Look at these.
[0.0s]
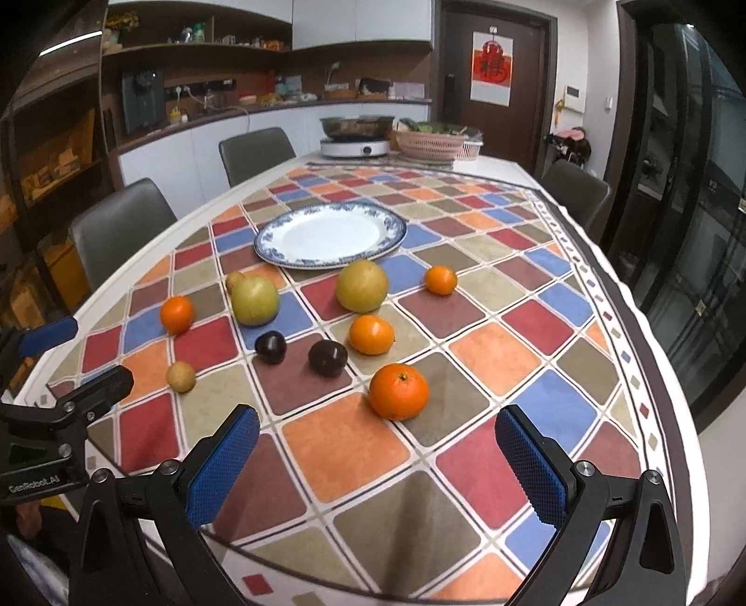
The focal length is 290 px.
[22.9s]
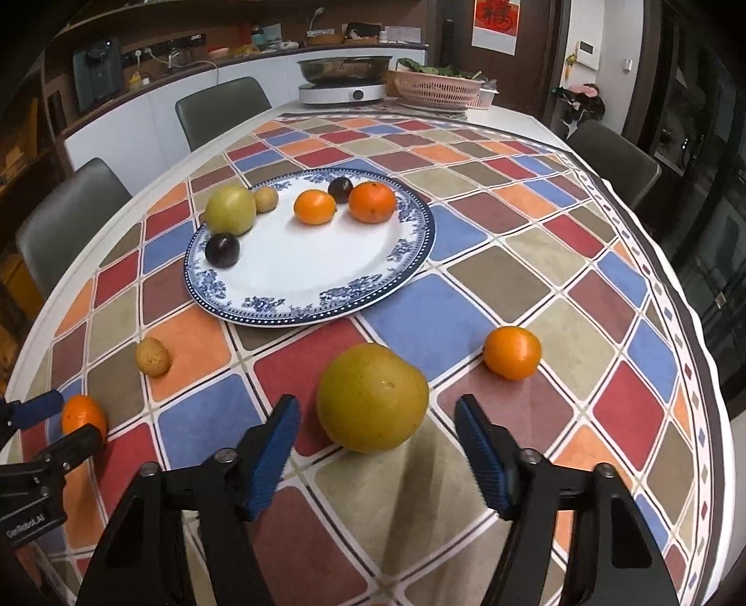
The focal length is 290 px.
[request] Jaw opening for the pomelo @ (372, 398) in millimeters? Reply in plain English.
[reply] From the image, the width of the pomelo @ (372, 398) is estimated at 47 mm.
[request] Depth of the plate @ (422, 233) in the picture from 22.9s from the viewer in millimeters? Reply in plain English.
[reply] Looking through the camera, the plate @ (422, 233) in the picture from 22.9s is about 217 mm away.
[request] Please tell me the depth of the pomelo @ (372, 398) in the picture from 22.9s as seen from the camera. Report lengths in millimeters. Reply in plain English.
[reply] In camera coordinates, the pomelo @ (372, 398) in the picture from 22.9s has a depth of 108 mm.
